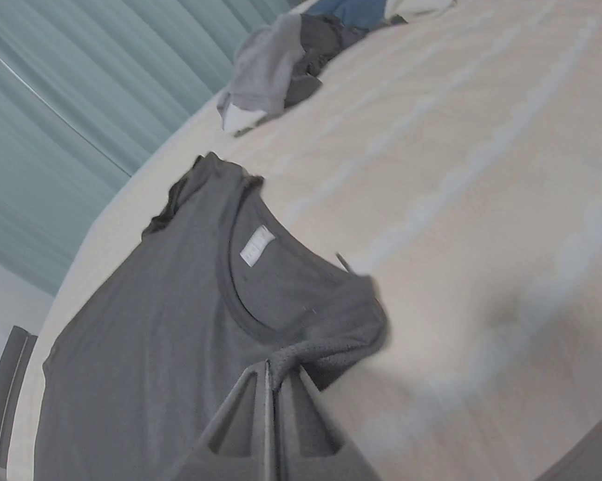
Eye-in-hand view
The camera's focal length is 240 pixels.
How far into the scene is point (278, 190), counting from the camera? Reply in plain English.

22.2 cm.

Give me the direct distance from point (380, 152) to point (451, 317). Reply in plain English.

Around 13.2 cm, point to point.

Does point (88, 87) fall at a range of less than 200 cm from the camera?

yep

Measure the straight-line distance from point (278, 190) to point (158, 119). Reply in plain English.

Looks like 155.9 cm.

Is it point (342, 332) or point (400, 113) that's closer to the camera? Reply in plain English.

Point (342, 332) is closer.

